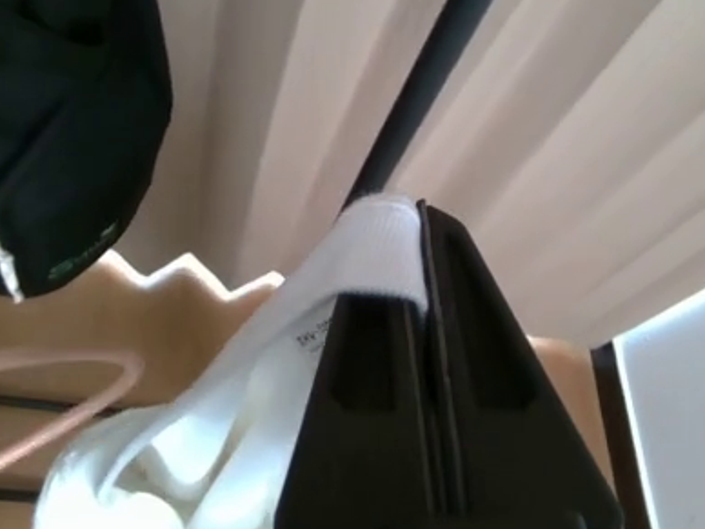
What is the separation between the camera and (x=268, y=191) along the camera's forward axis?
1101mm

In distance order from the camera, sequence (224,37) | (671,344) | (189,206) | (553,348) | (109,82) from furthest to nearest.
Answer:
1. (553,348)
2. (671,344)
3. (189,206)
4. (224,37)
5. (109,82)

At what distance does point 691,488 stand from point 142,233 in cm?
130.0

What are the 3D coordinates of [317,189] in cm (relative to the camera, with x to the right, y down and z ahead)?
(-6.8, -14.5, 115.2)

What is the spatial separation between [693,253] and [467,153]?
1.856ft

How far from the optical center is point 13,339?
3.942 ft

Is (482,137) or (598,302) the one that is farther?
(598,302)

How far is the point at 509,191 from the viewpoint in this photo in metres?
1.08

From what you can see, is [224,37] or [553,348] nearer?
[224,37]

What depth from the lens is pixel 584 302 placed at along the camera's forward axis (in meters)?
1.42

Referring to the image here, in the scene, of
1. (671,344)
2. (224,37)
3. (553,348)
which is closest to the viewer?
(224,37)

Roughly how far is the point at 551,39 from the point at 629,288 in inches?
29.36

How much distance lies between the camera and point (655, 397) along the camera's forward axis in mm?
1407

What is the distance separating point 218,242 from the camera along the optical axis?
1.26 meters

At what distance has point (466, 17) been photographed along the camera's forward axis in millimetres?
307

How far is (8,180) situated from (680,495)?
1418mm

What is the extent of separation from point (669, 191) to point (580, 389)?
2.356ft

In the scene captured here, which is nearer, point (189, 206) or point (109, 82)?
point (109, 82)

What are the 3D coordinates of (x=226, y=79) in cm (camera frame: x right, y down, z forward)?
(-19.2, -28.3, 89.9)

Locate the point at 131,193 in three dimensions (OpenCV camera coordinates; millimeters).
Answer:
(-226, -73, 608)

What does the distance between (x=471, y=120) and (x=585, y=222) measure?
36.2 cm

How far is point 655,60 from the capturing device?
0.81 meters

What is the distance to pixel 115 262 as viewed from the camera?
134.5cm
